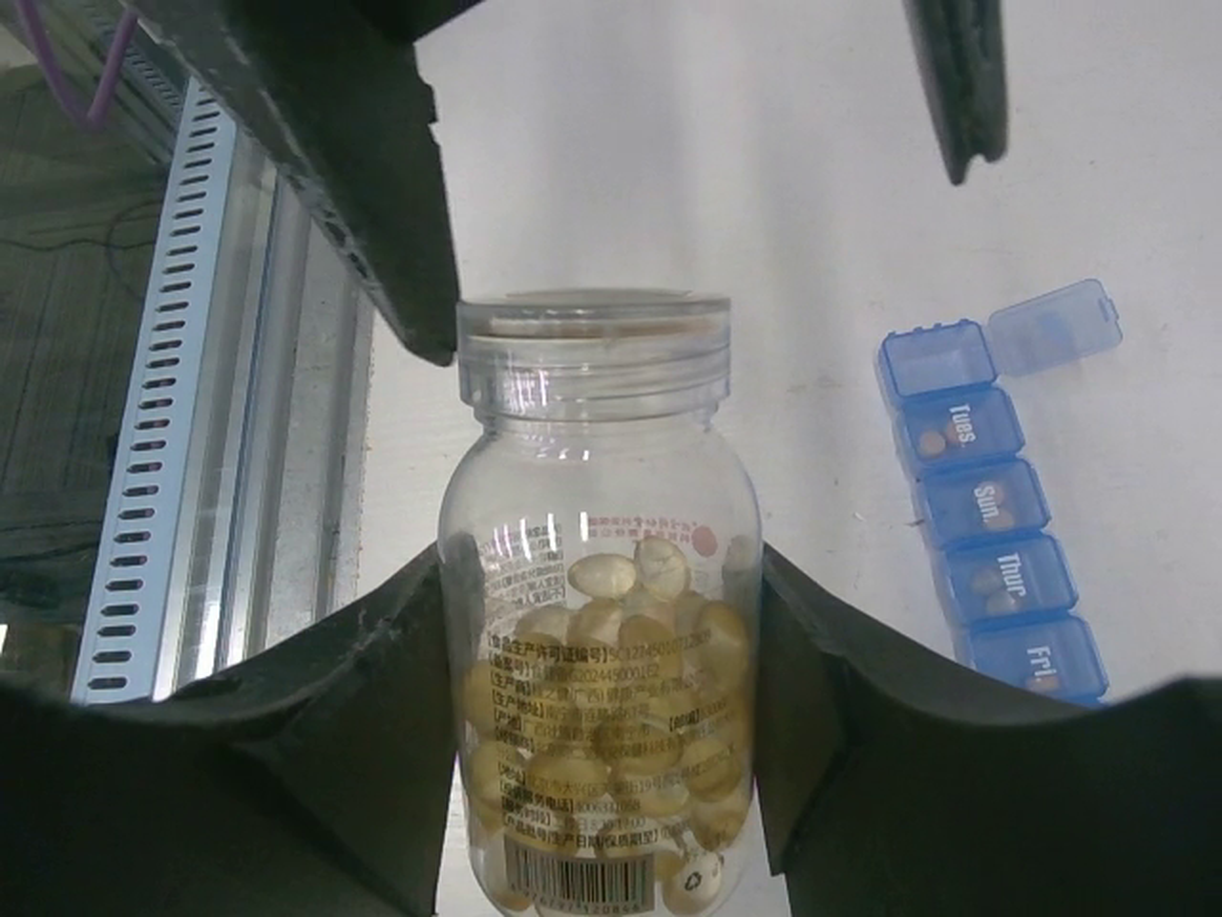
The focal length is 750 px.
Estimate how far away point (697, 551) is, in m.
0.102
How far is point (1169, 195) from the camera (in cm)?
31.2
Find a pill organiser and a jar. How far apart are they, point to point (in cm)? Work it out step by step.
Pill organiser: at (1007, 591), depth: about 25.3 cm
Jar: at (600, 543), depth: about 10.0 cm
Offset across the image: about 14.1 cm
Depth offset = 25.3 - 10.0 = 15.3 cm
Distance = sqrt(offset across the image^2 + depth offset^2) = sqrt(14.1^2 + 15.3^2) = 20.8 cm
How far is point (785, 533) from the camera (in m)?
0.291
